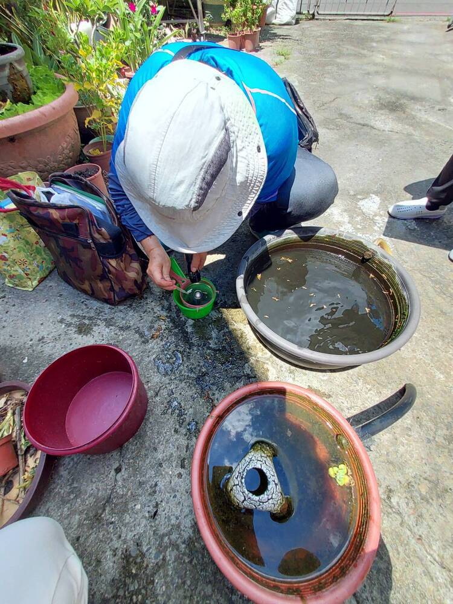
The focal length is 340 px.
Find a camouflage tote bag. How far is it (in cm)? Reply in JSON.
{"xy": [86, 243], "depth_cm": 86.4}
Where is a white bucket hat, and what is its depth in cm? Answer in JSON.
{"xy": [191, 157], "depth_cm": 53.4}
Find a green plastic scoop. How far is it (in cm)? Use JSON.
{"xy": [192, 294], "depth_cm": 99.3}
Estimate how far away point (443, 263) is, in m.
1.154
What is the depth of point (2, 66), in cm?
104.8
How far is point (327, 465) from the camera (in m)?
0.703
